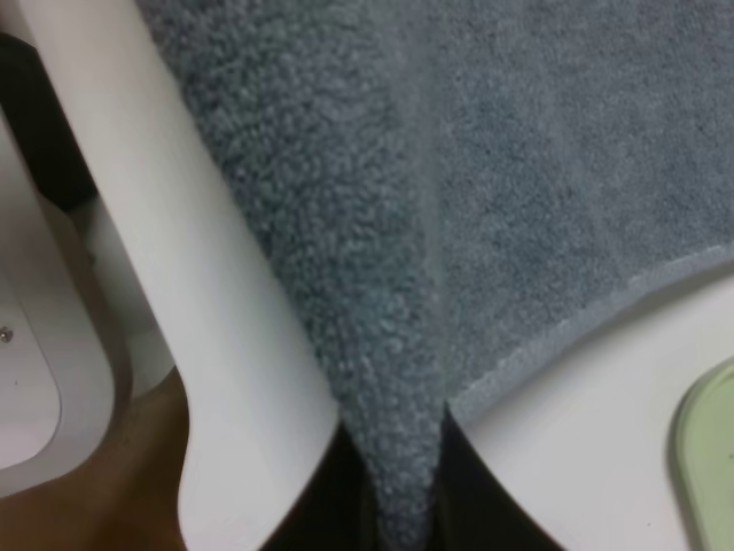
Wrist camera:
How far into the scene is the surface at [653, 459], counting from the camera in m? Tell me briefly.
Depth: 0.267 metres.
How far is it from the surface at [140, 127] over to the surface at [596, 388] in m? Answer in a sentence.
My estimate is 0.191 metres.
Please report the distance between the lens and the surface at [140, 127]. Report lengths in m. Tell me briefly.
Roughly 0.248 metres.
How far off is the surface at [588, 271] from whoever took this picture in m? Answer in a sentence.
I'd say 0.240 metres.
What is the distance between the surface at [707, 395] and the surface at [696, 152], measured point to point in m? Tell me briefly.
About 0.089 metres.
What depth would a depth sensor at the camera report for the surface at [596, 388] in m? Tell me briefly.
0.262 metres from the camera.
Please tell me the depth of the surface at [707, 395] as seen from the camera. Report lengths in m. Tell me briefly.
Estimated at 0.260 metres.
